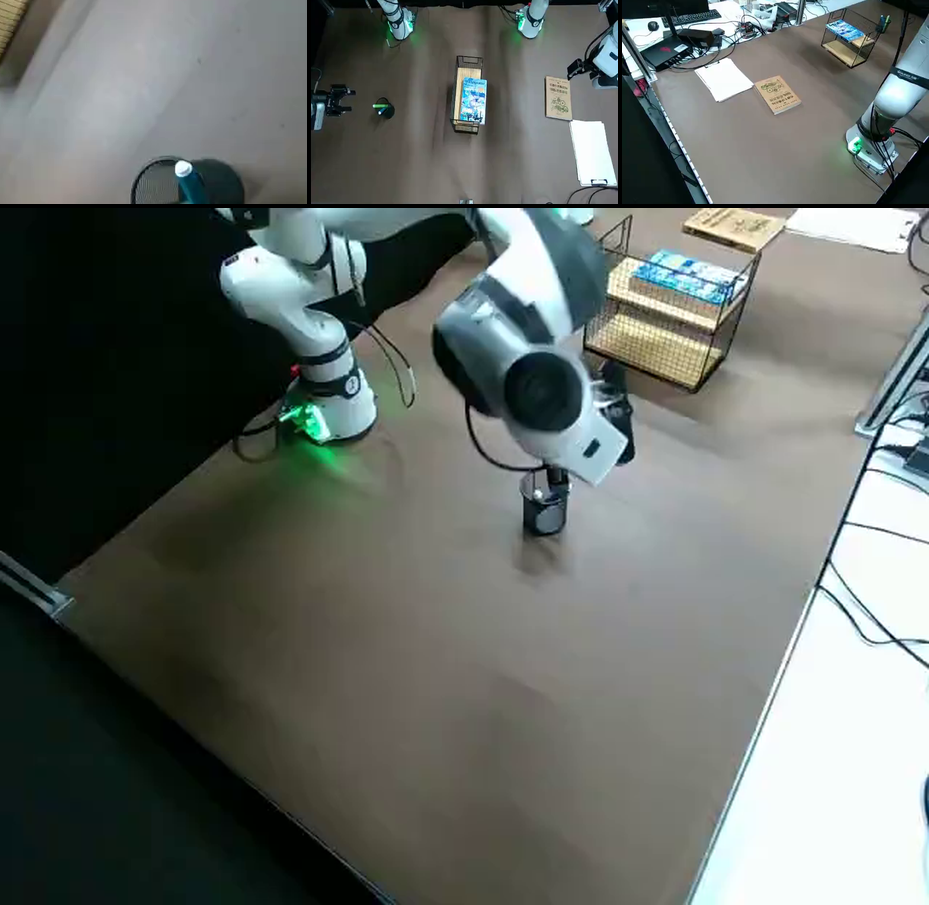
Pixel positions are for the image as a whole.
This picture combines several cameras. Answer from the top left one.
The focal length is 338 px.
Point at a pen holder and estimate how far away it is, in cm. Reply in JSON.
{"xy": [221, 195], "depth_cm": 33.4}
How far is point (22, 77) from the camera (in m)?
0.647
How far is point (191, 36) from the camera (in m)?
0.421
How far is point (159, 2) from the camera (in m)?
0.454
